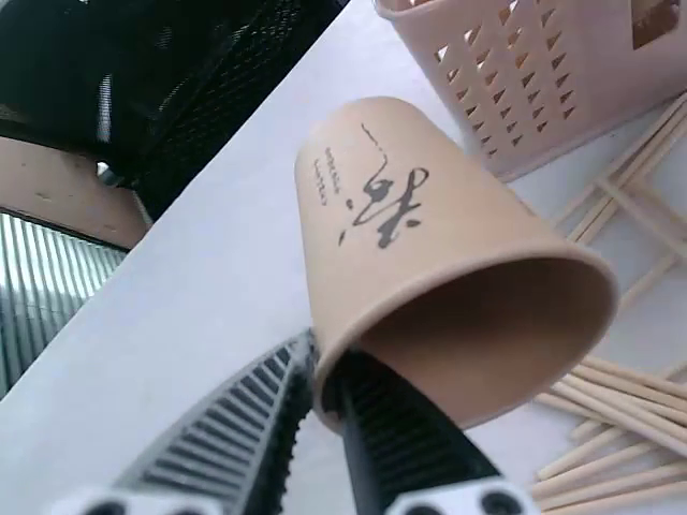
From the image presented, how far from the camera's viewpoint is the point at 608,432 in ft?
0.796

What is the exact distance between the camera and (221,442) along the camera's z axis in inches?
3.76

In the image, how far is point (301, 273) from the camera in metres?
0.353

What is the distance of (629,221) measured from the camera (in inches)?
10.26

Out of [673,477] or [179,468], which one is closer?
[179,468]

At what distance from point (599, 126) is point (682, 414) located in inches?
6.21

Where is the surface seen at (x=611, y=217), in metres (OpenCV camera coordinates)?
(0.151, -0.019, 0.265)

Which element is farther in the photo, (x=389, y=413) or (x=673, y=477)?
(x=673, y=477)

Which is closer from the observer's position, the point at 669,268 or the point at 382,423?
the point at 382,423

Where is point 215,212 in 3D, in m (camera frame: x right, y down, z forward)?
(-0.099, -0.033, 0.411)

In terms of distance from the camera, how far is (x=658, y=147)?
0.863ft

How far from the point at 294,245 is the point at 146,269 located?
15.5 cm

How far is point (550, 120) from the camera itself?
0.274 metres

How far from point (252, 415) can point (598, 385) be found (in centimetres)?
20.7

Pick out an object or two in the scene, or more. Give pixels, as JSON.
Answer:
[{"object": "black mesh screen", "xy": [205, 75]}, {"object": "light brown board", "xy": [64, 188]}]

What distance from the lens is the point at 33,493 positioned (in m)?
0.430

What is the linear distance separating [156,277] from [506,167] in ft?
0.975

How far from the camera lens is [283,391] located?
0.365 ft
